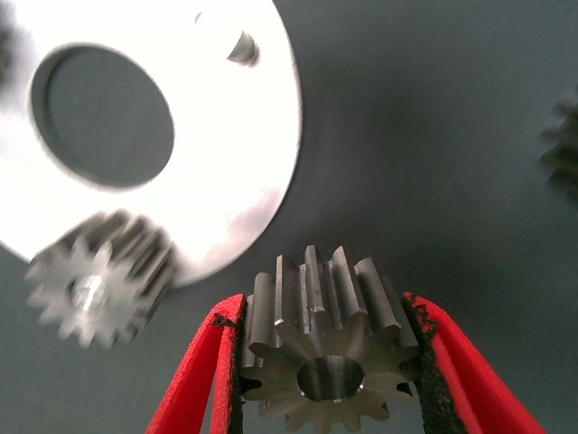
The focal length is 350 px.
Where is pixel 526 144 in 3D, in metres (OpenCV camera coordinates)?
(0.091, -0.027, 0.134)

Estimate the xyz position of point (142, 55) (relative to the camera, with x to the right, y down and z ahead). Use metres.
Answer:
(-0.051, -0.053, 0.116)

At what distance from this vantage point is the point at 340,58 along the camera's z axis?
0.12m

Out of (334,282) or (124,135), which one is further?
(124,135)

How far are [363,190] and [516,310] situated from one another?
97mm

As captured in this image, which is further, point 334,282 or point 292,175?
point 292,175

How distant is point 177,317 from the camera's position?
163 millimetres

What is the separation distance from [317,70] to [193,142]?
0.05 metres

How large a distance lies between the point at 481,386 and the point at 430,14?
11.5 cm

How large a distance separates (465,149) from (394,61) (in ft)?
0.15

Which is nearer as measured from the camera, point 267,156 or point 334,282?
point 334,282

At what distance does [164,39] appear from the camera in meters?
0.11

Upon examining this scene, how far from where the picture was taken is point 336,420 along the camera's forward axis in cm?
8.5

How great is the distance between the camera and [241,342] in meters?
0.08

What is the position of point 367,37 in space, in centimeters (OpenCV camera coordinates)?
(2.5, -6.1, 12.1)

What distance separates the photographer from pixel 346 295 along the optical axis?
0.259 feet

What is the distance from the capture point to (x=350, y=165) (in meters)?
0.14

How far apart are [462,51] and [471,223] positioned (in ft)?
0.23

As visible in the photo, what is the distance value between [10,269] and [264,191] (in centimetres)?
12.5

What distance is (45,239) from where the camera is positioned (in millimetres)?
143

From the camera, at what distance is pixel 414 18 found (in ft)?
0.39
